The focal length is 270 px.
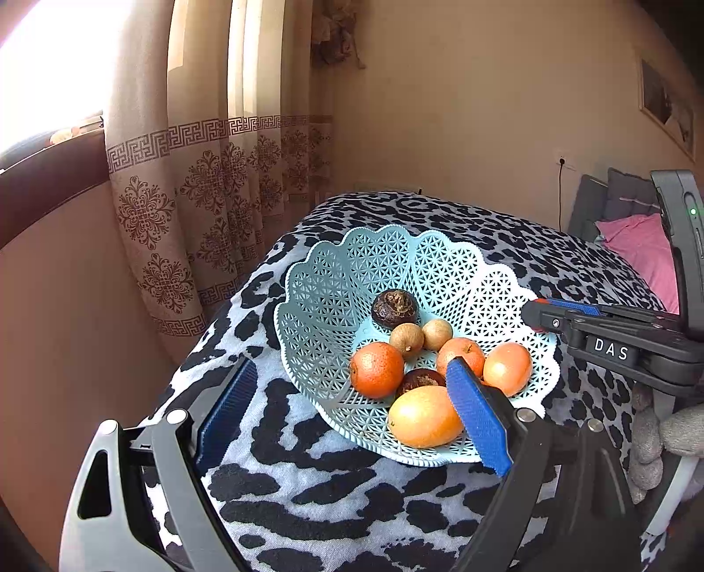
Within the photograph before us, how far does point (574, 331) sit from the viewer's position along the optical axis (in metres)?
0.102

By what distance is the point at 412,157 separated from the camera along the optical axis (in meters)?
1.455

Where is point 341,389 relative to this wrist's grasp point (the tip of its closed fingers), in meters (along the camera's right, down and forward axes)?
(-0.005, 0.033, 0.044)

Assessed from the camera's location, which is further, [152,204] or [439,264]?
[152,204]

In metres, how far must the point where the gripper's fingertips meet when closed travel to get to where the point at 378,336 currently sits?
0.100

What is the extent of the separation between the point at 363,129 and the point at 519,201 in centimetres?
106.9

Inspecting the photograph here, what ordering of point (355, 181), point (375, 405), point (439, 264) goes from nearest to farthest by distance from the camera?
point (375, 405) < point (439, 264) < point (355, 181)

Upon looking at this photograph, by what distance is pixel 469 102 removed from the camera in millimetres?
1186

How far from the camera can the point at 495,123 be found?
121.4cm

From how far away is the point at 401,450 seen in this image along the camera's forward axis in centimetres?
12.4

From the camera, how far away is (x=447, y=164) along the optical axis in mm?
1427

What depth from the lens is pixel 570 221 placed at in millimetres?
1361

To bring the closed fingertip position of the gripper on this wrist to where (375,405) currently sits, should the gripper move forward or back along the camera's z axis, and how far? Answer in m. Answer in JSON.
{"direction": "forward", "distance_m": 0.043}

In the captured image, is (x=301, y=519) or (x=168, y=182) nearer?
(x=301, y=519)

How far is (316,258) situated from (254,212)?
0.728 meters

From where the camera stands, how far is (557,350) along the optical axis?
0.718 feet

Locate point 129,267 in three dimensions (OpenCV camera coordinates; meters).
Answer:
(-0.475, -0.047, 0.443)

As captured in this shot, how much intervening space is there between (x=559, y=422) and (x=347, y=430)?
18.8 cm

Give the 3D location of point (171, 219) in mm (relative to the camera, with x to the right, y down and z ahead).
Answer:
(-332, -130, 415)

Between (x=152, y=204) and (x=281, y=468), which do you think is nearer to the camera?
(x=281, y=468)

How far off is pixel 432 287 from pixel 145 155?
498 mm

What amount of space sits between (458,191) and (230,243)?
1388 millimetres

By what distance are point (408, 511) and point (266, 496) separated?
80 millimetres

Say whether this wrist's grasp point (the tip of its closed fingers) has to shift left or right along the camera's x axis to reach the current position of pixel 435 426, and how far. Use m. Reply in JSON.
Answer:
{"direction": "right", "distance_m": 0.045}

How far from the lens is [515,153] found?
1.274m

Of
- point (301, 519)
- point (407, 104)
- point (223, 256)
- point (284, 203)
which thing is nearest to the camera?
point (301, 519)

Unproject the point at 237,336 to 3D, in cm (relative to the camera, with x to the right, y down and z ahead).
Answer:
(-9.2, 3.9, 20.7)
